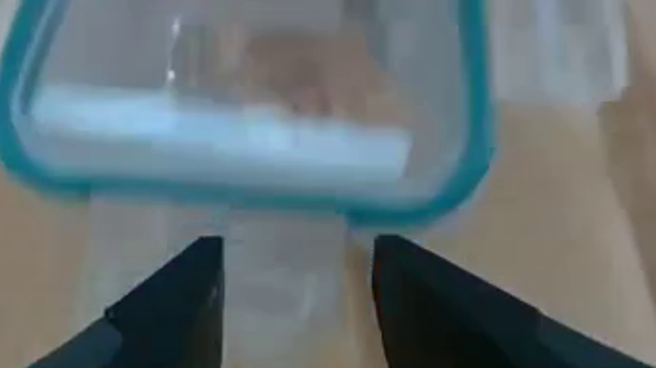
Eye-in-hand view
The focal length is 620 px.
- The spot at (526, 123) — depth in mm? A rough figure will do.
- The spot at (526, 123) sits 222 mm from the camera.
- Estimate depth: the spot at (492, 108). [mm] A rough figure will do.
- The range from the camera to the spot at (492, 108) is 222 mm.
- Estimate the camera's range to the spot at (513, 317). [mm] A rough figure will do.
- The spot at (513, 317) appears at a camera distance of 78 mm.
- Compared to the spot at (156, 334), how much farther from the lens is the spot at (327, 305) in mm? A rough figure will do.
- How much farther the spot at (327, 305) is than the spot at (156, 334) from the camera: 124 mm.
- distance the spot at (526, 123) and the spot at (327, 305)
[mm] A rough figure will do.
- The distance separating the spot at (526, 123) and the spot at (327, 305) is roughly 94 mm.
